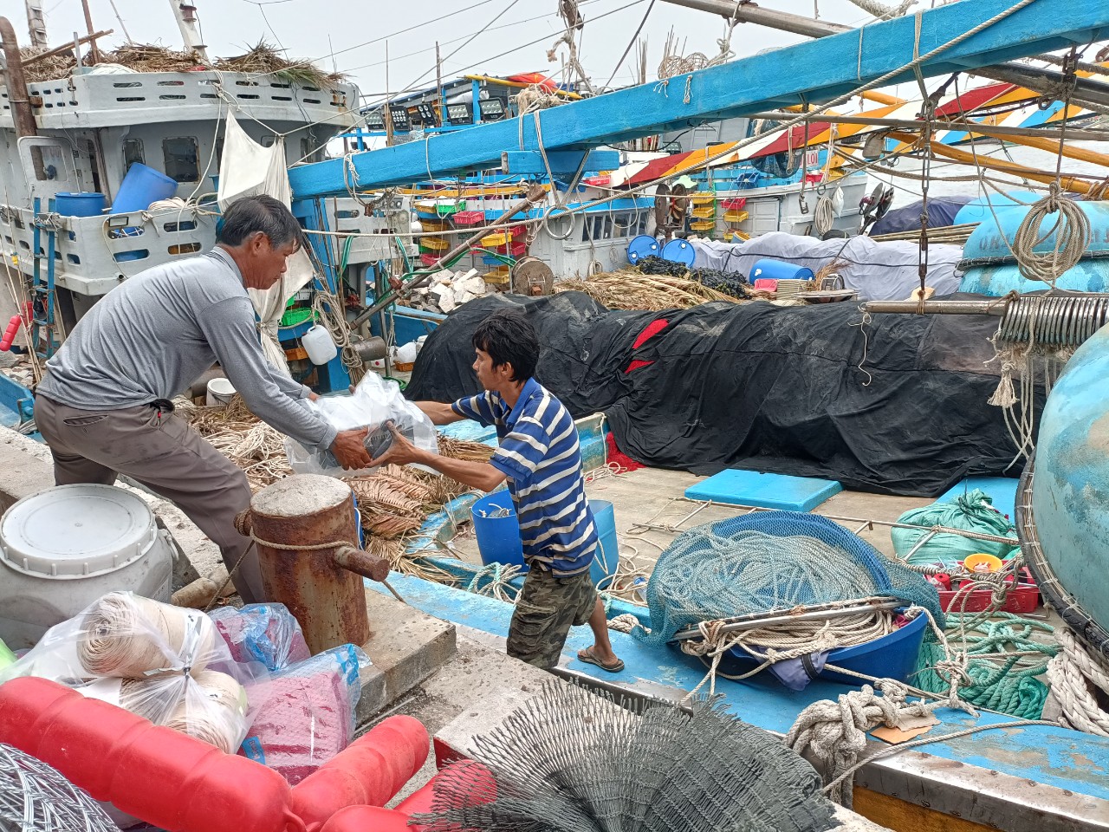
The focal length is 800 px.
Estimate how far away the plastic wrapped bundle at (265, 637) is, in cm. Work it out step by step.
Edges: (208, 612), (310, 656)
Physical size ≈ 35.0 cm
Apparent size = √((310 - 208)² + (656 - 612)²) = 111 px
Depth = focal length · physical size / apparent size = 800 · 35.0 / 111 = 252.3 cm
